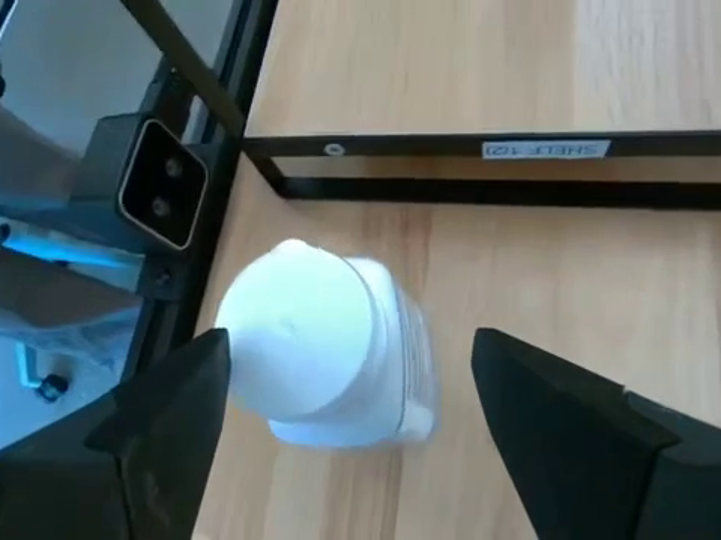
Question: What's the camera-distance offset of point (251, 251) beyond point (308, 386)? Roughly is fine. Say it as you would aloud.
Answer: eleven centimetres

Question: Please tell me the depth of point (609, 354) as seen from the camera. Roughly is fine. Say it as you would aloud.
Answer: seventeen centimetres

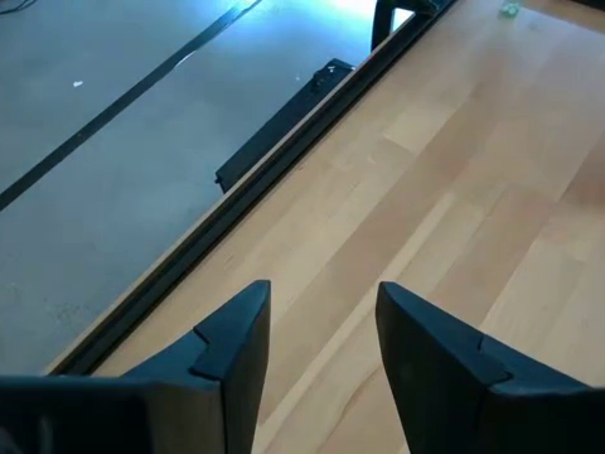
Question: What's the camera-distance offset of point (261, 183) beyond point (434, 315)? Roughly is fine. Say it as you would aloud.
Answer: thirty-five centimetres

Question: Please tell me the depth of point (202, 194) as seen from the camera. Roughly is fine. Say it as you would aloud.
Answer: one hundred fifty centimetres

